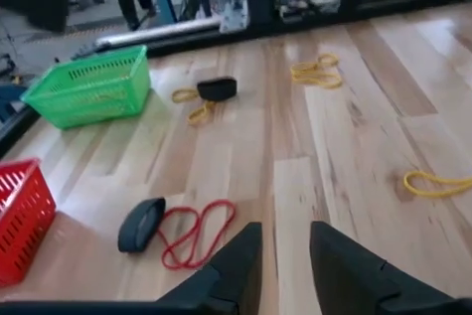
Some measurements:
Pushed sideways the long way to the frame's border, which border does the green basket located at (91, 89) hit, right or left?
(a) right (b) left
Answer: a
If the camera were level and pointing due south, would the green basket located at (91, 89) be toward the east or west?
(a) east (b) west
Answer: a
